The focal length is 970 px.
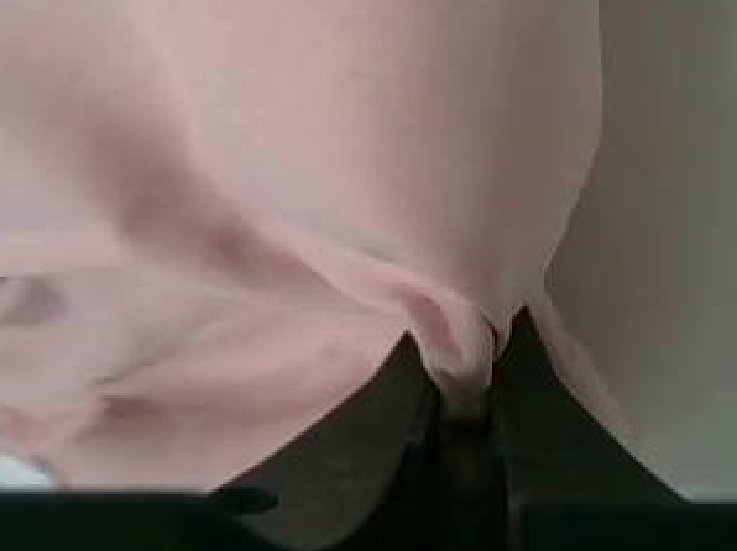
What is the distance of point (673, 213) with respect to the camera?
0.209 meters

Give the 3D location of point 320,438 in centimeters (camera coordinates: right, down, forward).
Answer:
(-0.4, 1.5, 9.2)

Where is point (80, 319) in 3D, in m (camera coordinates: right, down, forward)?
(-0.083, 0.012, 0.301)

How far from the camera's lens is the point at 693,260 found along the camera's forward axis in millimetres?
213

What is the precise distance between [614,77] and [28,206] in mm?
142

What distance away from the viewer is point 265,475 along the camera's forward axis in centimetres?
8.3

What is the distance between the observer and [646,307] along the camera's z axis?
22.8 centimetres

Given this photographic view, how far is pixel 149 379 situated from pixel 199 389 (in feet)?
0.073

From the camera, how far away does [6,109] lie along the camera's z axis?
23.0 centimetres

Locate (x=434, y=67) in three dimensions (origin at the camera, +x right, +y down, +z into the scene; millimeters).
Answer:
(9, -29, 135)

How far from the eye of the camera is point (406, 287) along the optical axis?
13.2 centimetres

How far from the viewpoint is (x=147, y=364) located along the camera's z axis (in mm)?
294

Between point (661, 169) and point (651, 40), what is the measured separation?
1.17 inches

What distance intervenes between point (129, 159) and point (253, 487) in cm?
15.2

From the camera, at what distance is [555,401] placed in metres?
0.098

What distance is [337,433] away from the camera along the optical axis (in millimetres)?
93
